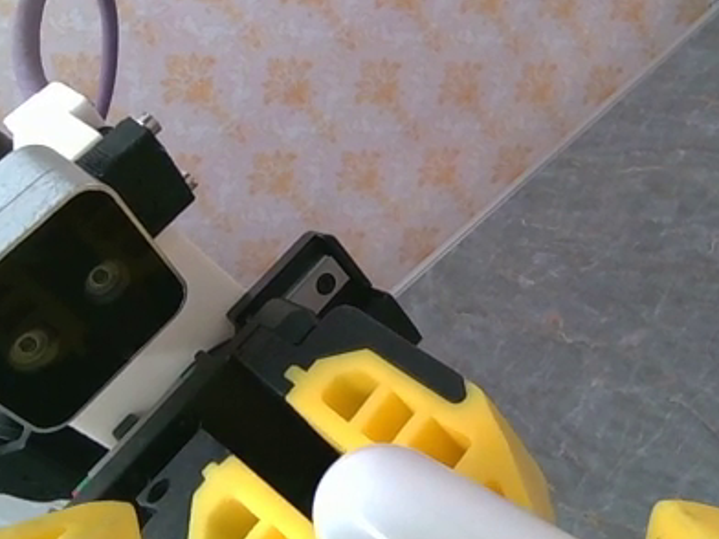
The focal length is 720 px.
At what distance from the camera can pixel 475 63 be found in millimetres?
760

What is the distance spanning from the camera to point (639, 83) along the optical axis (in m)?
0.737

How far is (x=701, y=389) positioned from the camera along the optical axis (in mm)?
479

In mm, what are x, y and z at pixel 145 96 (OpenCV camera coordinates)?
(-195, -159, 663)

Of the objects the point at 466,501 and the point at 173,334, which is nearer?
the point at 466,501

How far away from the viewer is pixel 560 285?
61.9cm

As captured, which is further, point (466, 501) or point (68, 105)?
point (68, 105)

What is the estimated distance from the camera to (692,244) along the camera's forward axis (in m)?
0.561

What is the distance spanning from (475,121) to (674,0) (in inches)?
10.92

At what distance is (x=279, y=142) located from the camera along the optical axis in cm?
72.6

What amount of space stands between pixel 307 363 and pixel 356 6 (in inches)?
23.68

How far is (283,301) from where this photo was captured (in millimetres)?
176

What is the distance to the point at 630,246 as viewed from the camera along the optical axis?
1.968ft

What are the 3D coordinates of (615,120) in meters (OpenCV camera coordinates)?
(0.263, -0.153, 0.723)

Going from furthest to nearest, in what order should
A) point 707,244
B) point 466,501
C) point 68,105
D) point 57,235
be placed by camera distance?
point 707,244
point 68,105
point 57,235
point 466,501

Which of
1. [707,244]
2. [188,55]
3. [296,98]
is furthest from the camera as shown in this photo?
[296,98]

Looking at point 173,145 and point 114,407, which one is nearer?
point 114,407

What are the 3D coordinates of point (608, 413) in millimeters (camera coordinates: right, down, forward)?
(180, 104, 510)

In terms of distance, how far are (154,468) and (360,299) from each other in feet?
0.224

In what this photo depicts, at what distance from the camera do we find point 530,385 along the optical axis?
0.568 meters

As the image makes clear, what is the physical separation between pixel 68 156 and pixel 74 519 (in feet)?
0.296

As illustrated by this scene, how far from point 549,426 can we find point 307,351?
1.370ft

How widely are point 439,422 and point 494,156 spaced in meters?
0.710
